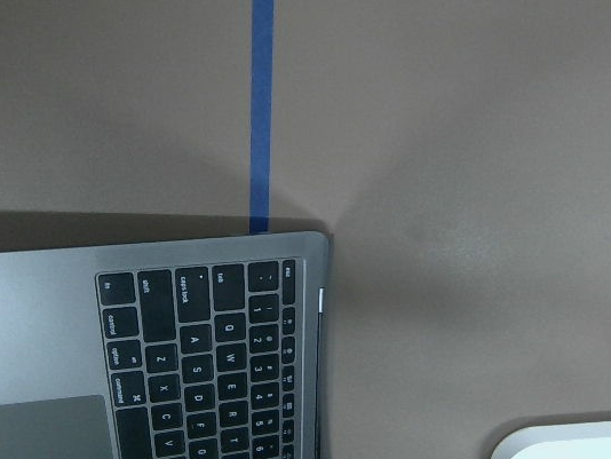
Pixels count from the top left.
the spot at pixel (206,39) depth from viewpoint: 24.6 cm
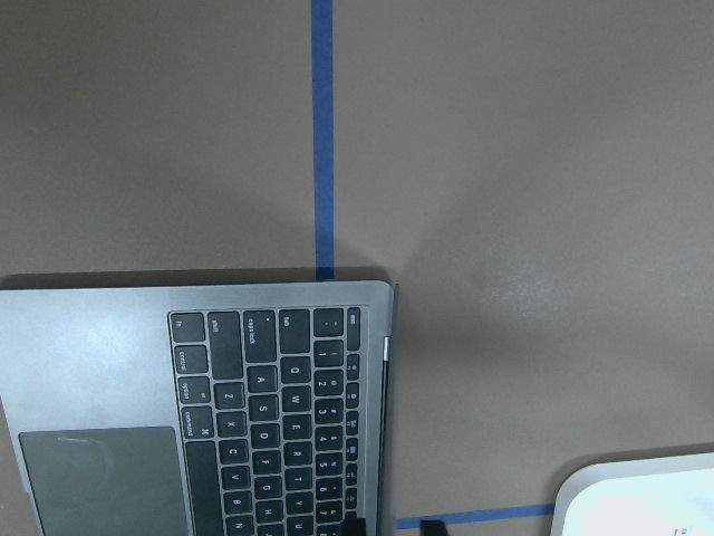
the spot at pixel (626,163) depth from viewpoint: 27.7 cm
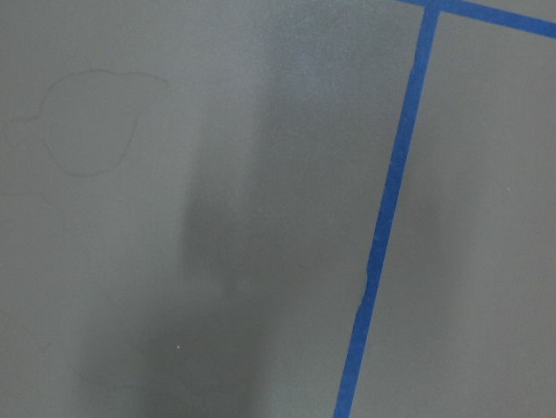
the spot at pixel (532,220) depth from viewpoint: 25.9 cm
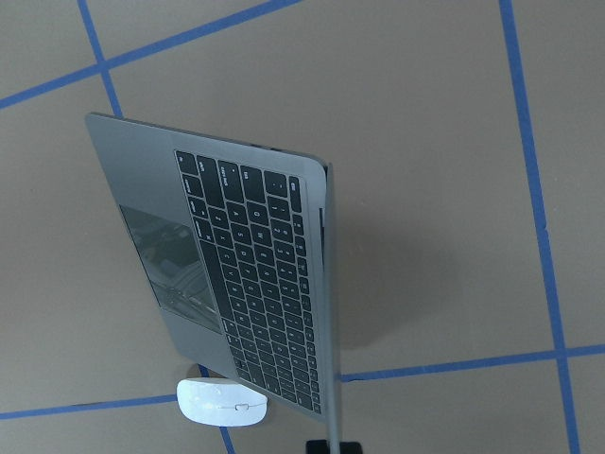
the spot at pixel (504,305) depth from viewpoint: 44.2 cm
